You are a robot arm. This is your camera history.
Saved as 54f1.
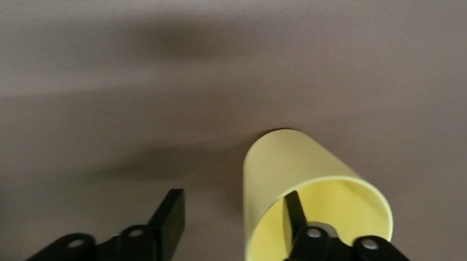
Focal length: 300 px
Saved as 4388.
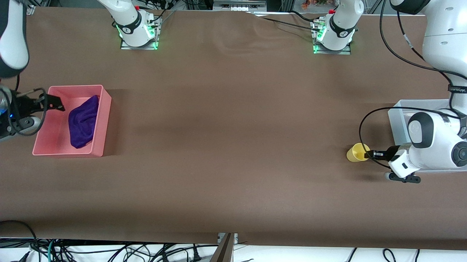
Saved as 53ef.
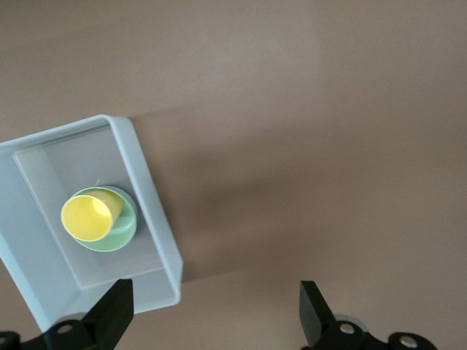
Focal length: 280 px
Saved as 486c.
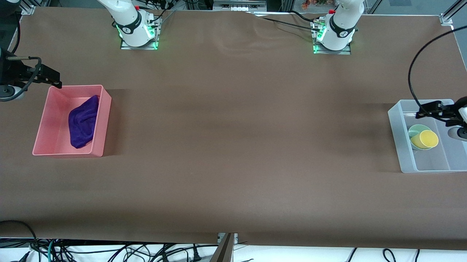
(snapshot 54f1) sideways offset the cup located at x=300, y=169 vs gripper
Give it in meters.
0.035 to the right
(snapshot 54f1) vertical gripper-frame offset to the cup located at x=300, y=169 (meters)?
0.023 up
